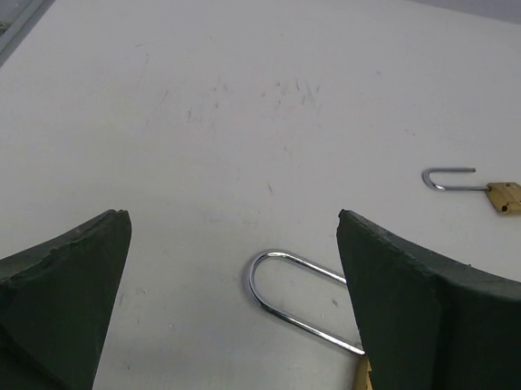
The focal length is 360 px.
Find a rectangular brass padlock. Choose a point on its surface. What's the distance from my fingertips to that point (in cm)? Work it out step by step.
Where the fingertips would meet: at (231, 219), depth ≈ 14.9 cm
Rectangular brass padlock: at (504, 195), depth ≈ 28.6 cm
Forward = object depth - fingertip depth = 28.6 - 14.9 = 13.7 cm
Right of the fingertips ≈ 22.2 cm
Down from the fingertips ≈ -0.3 cm
Total distance = √(forward² + right² + down²) = √(13.7² + 22.2² + (-0.3)²) = 26.1 cm
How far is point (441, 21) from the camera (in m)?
0.469
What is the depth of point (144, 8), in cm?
38.7
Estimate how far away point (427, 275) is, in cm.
8.1
